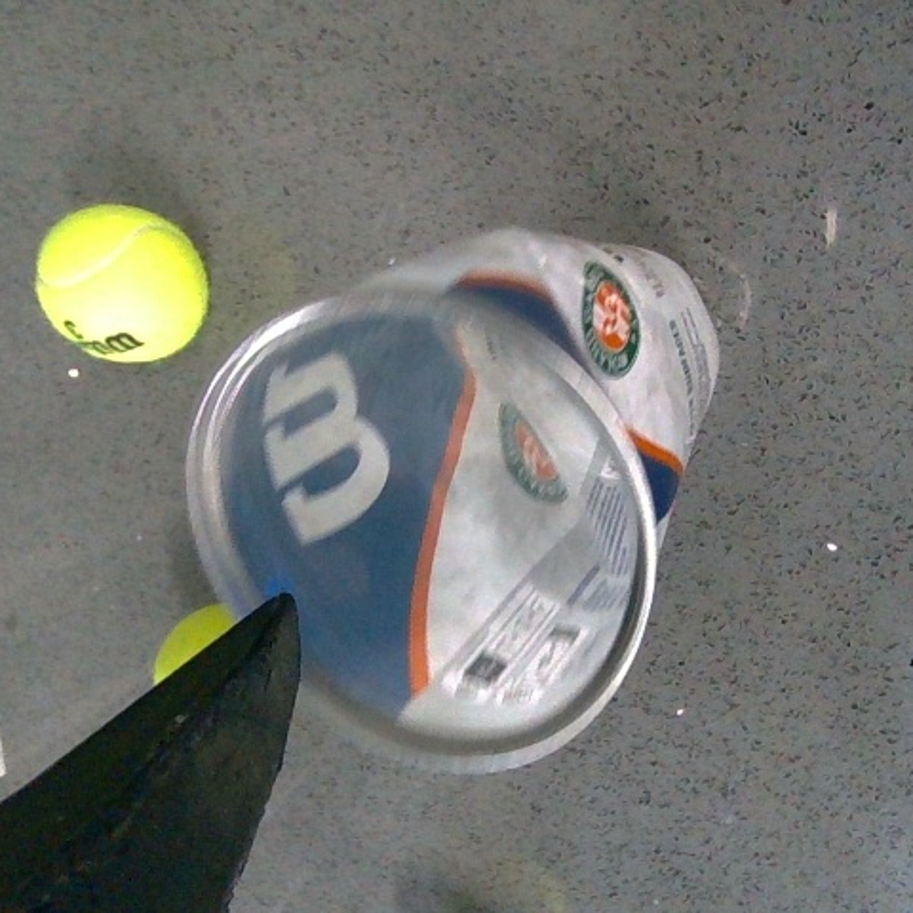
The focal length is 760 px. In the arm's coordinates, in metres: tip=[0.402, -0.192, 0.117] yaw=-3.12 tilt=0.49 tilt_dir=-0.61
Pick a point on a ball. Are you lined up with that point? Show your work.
Ball: at (122, 286)
Where the gripper would land: (766, 406)
Error right in the picture ~ -0.253 m
Error up in the picture ~ 0.039 m
Picture right, in the arm's axes = (cos(yaw), sin(yaw)) = (cos(-3.12), sin(-3.12)) = (-1.000, -0.022)
Picture up, in the arm's axes = (-sin(yaw), cos(yaw)) = (0.022, -1.000)
Move = error right * picture right + error up * picture up = -0.253 * (-1.000, -0.022) + 0.039 * (0.022, -1.000) = (0.254, -0.033) m
Target = tip + move = (0.402, -0.192) + (0.254, -0.033) = (0.656, -0.225) m
Length of the move = sqrt(0.254**2 + (-0.033)**2) = 0.256 m
Lined up (within 0.02 m)? 0.256 >= 0.02, so no
